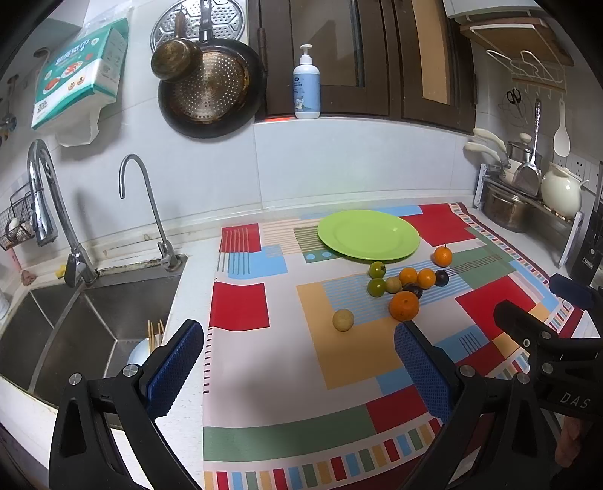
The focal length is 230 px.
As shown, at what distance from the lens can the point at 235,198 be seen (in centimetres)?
50.9

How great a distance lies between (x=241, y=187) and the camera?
498 mm

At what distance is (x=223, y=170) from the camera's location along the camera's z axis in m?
0.468

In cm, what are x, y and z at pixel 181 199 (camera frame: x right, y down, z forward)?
(-27.5, -13.2, 47.9)

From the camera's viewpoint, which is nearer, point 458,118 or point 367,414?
point 367,414

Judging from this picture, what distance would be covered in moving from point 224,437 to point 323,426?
100mm

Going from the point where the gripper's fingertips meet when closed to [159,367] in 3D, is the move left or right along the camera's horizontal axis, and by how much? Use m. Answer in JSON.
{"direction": "left", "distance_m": 0.051}

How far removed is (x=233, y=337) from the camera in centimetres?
28.0

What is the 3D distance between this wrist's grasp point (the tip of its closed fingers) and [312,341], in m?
0.162

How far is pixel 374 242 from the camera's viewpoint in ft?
1.505

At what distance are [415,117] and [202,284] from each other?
701 millimetres

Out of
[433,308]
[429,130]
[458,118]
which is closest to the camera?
[433,308]

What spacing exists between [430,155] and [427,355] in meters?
0.650

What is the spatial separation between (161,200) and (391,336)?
538 mm

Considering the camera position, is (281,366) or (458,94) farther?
(458,94)

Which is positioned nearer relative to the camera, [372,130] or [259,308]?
[259,308]

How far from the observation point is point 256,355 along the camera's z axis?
25.8cm

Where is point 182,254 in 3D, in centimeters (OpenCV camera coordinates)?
(-26.4, -0.3, 47.7)

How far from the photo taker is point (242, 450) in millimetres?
158

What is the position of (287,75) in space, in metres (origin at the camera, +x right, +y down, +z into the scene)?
(-0.027, -0.428, 0.428)

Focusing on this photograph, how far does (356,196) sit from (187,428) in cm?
57.8

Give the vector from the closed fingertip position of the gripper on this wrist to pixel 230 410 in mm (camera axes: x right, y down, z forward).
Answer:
(-72, 127, 65)

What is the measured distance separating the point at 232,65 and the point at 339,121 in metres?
0.266

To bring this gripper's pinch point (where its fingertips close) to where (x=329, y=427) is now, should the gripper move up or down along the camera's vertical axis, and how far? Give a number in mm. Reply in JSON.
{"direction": "down", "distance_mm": 133}

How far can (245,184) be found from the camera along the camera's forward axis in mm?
497

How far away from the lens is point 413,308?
0.890 ft

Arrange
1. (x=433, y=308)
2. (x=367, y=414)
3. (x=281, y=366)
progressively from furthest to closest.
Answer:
1. (x=433, y=308)
2. (x=281, y=366)
3. (x=367, y=414)
